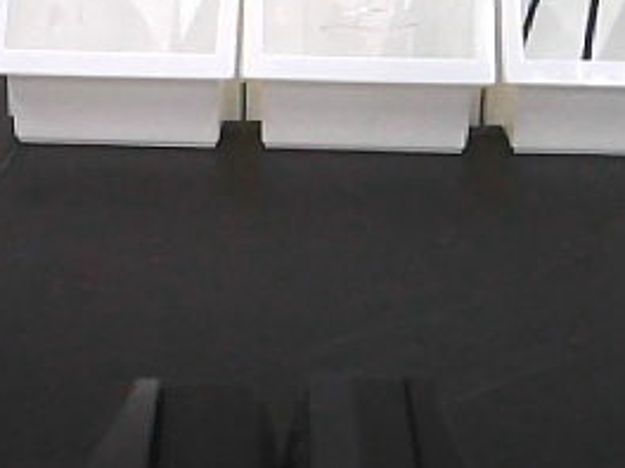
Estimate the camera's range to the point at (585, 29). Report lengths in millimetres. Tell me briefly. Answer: 749 mm or so.
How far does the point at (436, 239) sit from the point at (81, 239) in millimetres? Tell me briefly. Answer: The distance is about 183 mm.
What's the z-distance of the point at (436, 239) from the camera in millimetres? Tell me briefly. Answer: Depth: 607 mm.
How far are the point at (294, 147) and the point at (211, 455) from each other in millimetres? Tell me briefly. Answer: About 623 mm, straight-line.
